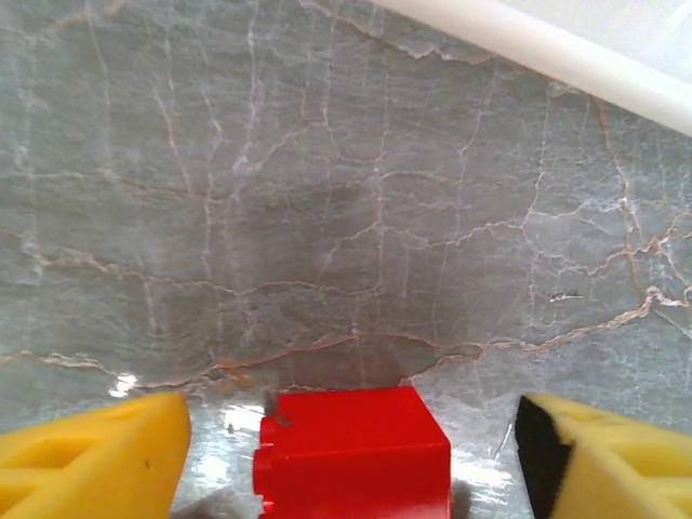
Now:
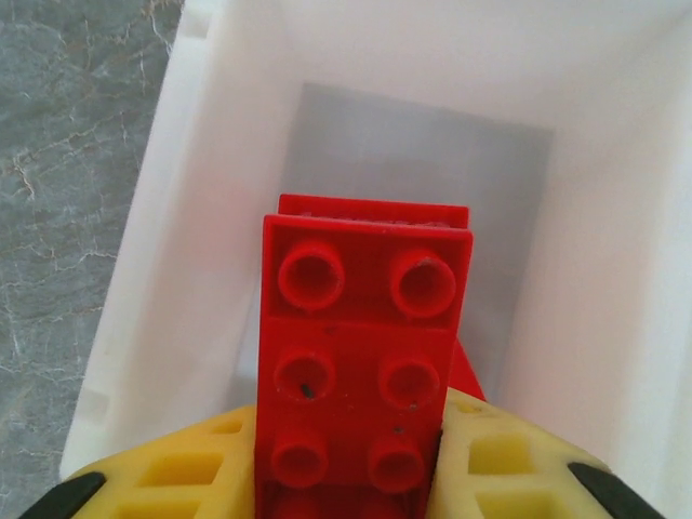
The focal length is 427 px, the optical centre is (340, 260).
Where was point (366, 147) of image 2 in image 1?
out of view
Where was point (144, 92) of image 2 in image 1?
out of view
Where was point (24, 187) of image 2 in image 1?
out of view
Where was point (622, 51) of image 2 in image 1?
out of view
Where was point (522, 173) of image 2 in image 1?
out of view
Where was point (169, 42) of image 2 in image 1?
out of view
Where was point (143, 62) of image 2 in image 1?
out of view
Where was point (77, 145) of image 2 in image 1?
out of view
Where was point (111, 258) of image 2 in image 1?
out of view
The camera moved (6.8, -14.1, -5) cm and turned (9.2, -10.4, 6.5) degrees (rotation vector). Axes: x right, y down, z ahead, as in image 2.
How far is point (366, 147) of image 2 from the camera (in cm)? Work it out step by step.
In image 1: out of view, so can't triangulate
Depth by eye: about 16.7 cm
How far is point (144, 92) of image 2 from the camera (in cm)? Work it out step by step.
In image 1: out of view, so can't triangulate
Depth by eye: about 18.1 cm
